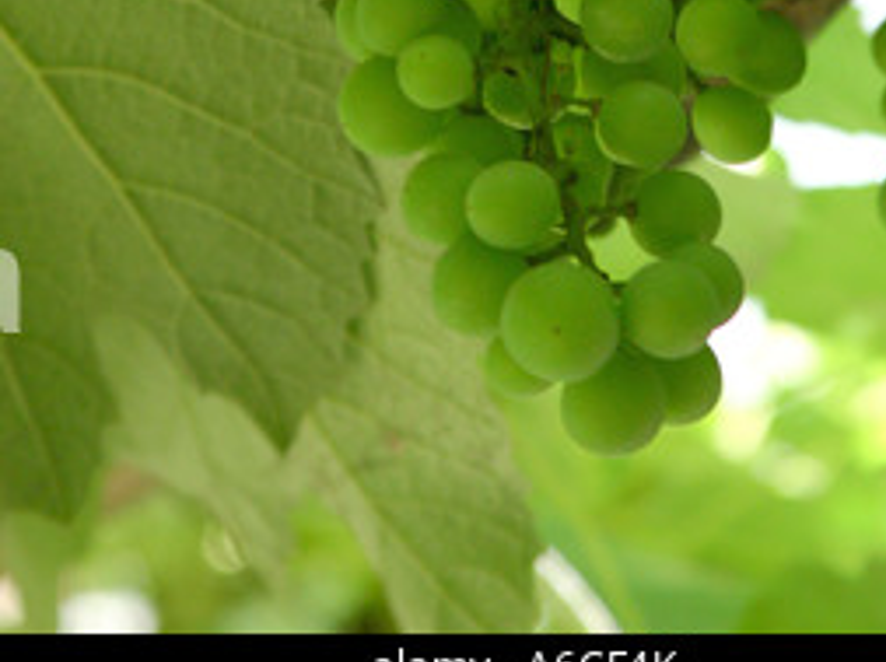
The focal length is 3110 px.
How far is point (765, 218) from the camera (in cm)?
72.0
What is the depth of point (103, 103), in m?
0.484
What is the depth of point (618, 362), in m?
0.414
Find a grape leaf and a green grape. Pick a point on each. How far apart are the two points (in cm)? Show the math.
Grape leaf: at (421, 464), depth ≈ 54.3 cm
Green grape: at (562, 320), depth ≈ 40.2 cm
Difference in the image plane ≈ 5.0 cm
Depth difference = 54.3 - 40.2 = 14.1 cm
Distance = sqrt(difference in the image plane^2 + depth difference^2) = sqrt(5.0^2 + 14.1^2) = 15.0 cm
